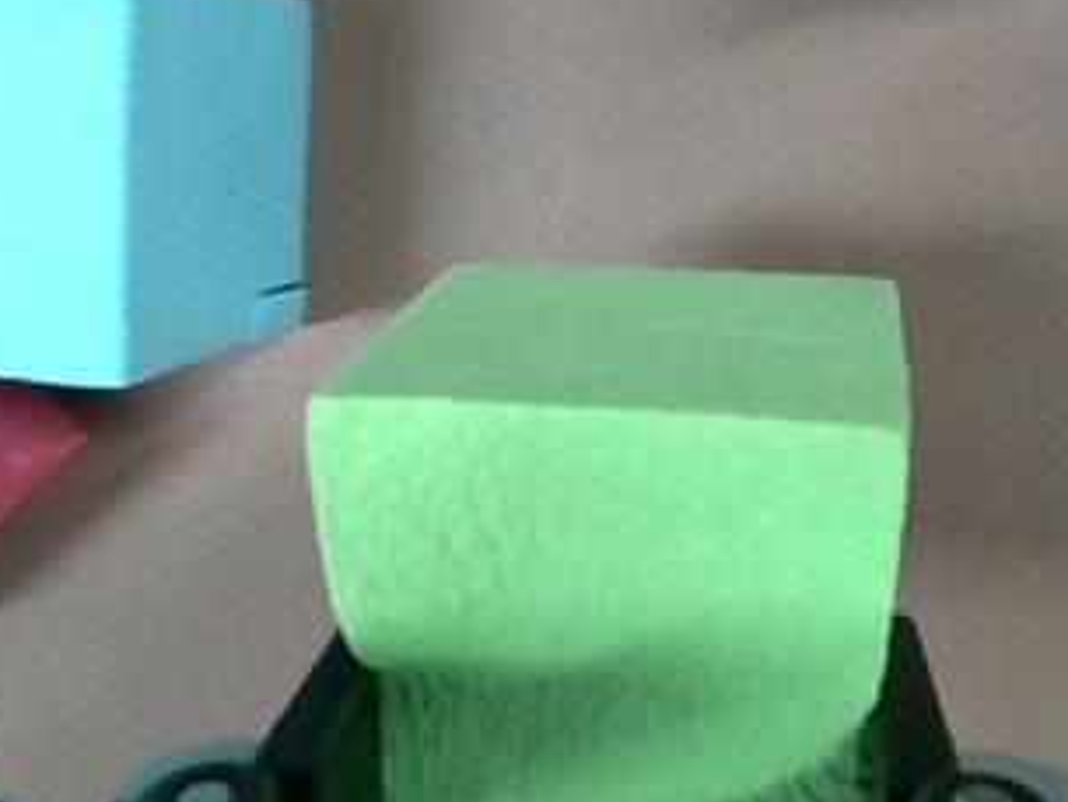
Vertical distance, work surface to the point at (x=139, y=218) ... 5.7 centimetres
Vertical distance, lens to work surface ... 23.7 centimetres
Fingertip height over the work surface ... 8.0 centimetres
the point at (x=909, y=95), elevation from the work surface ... 0.0 centimetres
